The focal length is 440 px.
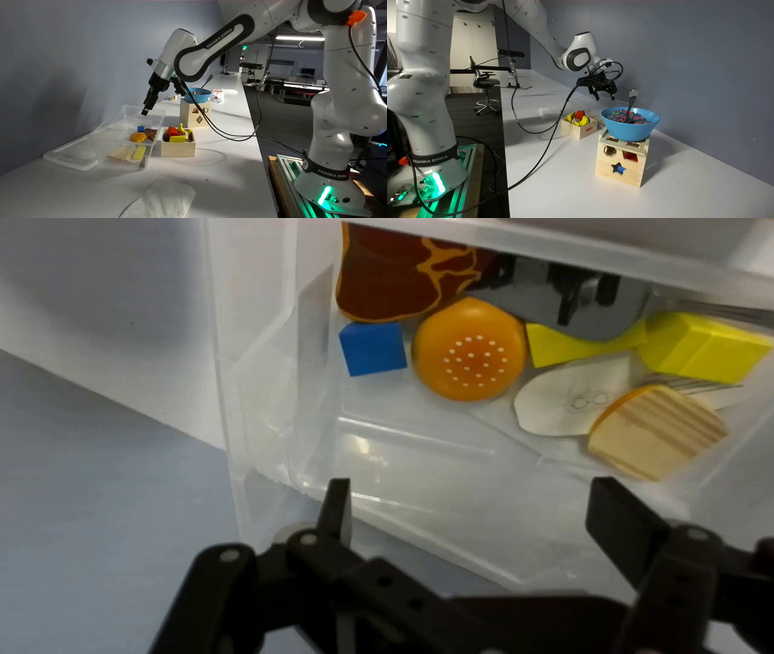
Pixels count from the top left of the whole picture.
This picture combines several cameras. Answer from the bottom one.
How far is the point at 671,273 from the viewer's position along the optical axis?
23.0 centimetres

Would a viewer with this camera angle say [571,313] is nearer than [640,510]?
No

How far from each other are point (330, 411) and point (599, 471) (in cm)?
21.0

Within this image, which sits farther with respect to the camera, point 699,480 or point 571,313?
point 699,480

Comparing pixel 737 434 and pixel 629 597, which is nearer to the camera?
pixel 737 434

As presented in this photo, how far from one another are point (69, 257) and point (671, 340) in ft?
1.258

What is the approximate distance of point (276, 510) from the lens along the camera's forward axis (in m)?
0.420

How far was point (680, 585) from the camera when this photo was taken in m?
0.089

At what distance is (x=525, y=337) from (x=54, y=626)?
1.198ft

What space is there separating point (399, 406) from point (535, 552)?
210mm

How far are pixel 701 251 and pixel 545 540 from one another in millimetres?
266

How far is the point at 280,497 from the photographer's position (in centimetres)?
42.8

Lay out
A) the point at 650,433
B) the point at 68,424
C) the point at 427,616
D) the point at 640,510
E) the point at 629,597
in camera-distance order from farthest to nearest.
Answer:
the point at 629,597, the point at 68,424, the point at 650,433, the point at 640,510, the point at 427,616

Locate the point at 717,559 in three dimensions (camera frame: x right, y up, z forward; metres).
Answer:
(0.078, -0.029, 0.107)

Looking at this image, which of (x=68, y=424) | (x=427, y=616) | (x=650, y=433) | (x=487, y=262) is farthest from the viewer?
(x=68, y=424)

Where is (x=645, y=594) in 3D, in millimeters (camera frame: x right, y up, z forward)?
(50, -30, 86)

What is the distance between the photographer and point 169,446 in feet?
1.347

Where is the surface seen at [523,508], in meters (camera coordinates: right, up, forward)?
(0.114, -0.060, 0.383)

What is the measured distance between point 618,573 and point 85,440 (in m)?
0.500

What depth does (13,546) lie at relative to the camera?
31.8 centimetres

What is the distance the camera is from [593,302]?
236 mm

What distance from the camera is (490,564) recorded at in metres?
0.460

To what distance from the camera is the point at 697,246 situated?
0.730ft
